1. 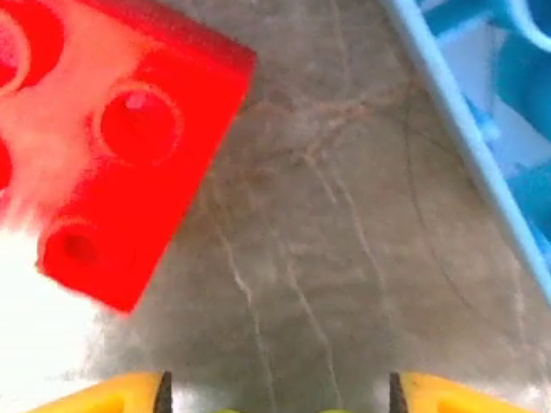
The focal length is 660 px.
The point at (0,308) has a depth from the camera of 0.100 m.
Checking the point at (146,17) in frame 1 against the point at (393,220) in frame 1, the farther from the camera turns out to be the point at (393,220) in frame 1.
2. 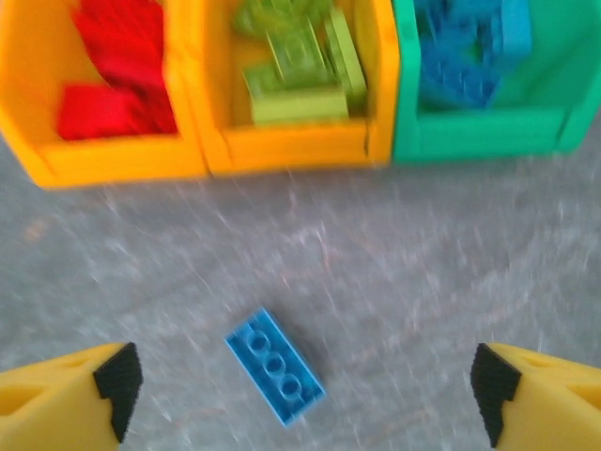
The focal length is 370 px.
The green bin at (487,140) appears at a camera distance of 0.231 m.
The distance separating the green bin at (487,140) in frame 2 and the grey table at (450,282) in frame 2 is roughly 0.097 m.
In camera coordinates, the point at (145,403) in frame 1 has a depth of 0.082 m.
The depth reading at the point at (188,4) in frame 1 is 0.082 m.
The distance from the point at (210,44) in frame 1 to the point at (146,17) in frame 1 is 0.008 m.
